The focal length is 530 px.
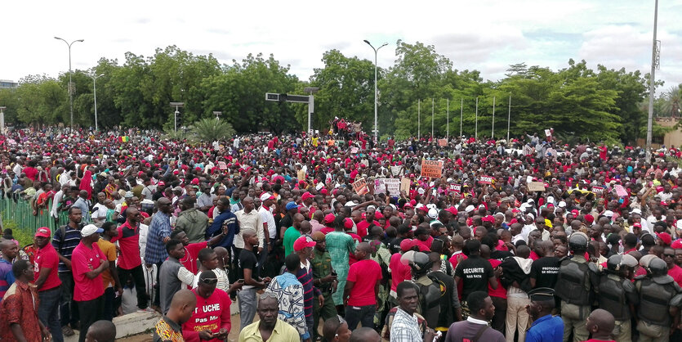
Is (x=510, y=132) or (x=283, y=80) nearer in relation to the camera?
(x=510, y=132)

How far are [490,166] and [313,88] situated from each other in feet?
69.7

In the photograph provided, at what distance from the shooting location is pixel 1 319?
16.3 feet

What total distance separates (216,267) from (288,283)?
31.5 inches

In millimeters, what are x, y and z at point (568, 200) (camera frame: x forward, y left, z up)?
(11445, -4877, -638)

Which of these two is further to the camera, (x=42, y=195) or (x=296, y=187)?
(x=296, y=187)

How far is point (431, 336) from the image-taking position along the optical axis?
15.1 feet

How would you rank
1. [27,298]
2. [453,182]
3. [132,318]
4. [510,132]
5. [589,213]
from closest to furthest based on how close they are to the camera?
[27,298] < [132,318] < [589,213] < [453,182] < [510,132]

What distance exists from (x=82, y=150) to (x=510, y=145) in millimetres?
21579

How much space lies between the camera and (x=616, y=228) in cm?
817

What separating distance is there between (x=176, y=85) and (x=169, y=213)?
55411 millimetres

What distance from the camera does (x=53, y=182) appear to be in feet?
45.6

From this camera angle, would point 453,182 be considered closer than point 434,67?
Yes

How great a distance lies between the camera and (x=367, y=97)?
57.8 metres

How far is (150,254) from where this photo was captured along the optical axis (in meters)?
7.00

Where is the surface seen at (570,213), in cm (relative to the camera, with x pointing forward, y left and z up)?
(1035, -444, -81)

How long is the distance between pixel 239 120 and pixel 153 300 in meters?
48.7

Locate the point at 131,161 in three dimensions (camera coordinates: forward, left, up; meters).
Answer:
(18.58, 7.29, 0.33)

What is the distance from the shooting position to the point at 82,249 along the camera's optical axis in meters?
5.85

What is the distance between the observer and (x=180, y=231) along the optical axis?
20.1 feet

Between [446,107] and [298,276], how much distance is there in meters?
42.2

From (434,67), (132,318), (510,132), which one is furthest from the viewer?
(434,67)

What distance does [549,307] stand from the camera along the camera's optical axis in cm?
468
